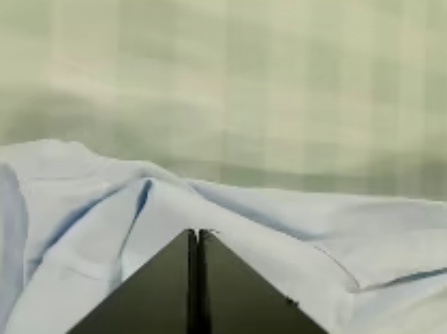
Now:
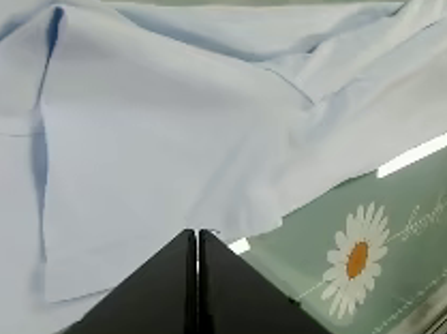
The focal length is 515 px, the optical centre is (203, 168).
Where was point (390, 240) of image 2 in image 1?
out of view
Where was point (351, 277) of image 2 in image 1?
out of view
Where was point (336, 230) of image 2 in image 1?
out of view
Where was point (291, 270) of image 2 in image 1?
out of view
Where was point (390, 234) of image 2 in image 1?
out of view
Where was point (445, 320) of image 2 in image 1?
out of view
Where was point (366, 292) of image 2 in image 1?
out of view
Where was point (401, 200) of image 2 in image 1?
out of view
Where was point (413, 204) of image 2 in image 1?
out of view
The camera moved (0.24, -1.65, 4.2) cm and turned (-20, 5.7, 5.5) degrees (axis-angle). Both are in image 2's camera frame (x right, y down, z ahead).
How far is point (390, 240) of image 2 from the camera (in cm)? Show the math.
Same point in image 1: out of view, so can't triangulate
Estimated depth ~ 56.0 cm
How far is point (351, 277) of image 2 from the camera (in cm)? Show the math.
Same point in image 1: out of view, so can't triangulate
Estimated depth ~ 51.9 cm
